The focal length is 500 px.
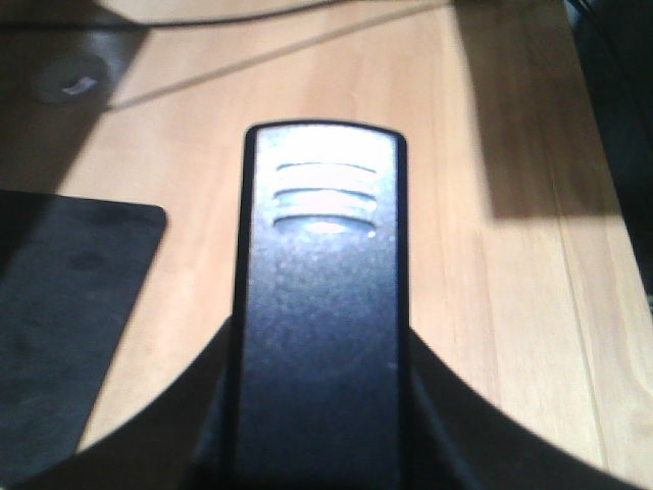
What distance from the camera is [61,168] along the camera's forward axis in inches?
15.63

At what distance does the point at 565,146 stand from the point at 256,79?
9.90 inches

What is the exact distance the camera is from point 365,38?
45.8 cm

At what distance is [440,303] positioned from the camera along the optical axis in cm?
29.0

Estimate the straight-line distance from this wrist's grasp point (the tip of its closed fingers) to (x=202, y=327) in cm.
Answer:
19.0

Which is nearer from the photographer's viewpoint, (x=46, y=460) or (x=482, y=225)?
(x=46, y=460)

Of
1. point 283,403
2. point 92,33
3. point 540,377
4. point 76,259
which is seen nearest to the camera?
point 283,403

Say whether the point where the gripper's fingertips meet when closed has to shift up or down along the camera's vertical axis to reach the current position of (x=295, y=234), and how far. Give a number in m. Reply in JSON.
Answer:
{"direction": "up", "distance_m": 0.029}

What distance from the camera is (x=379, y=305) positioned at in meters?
0.09

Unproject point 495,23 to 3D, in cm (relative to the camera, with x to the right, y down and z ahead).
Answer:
(16.0, -17.7, 44.5)

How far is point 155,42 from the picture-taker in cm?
48.9

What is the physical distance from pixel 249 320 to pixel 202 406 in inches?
0.58

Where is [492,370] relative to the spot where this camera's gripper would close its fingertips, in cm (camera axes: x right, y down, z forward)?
(9.4, 4.6, 14.7)

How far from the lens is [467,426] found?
0.07 meters

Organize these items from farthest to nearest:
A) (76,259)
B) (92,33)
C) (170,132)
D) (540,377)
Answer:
(92,33) → (170,132) → (76,259) → (540,377)

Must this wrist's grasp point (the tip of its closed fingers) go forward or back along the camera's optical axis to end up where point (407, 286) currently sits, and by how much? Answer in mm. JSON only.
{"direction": "back", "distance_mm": 33}

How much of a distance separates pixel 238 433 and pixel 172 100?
0.40 metres

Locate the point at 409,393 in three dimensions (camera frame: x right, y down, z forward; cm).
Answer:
(1.5, 2.7, 8.1)

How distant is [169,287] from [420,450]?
26.9 centimetres

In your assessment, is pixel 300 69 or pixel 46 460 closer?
pixel 46 460

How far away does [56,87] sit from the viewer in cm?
45.9

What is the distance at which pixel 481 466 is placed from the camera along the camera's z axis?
6.2 cm

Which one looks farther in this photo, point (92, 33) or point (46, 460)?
point (92, 33)

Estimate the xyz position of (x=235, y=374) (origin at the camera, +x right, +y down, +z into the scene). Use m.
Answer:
(-0.012, 0.023, 0.080)

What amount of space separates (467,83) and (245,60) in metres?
0.20

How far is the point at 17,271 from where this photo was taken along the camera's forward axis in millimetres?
336

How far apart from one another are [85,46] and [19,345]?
1.015 feet
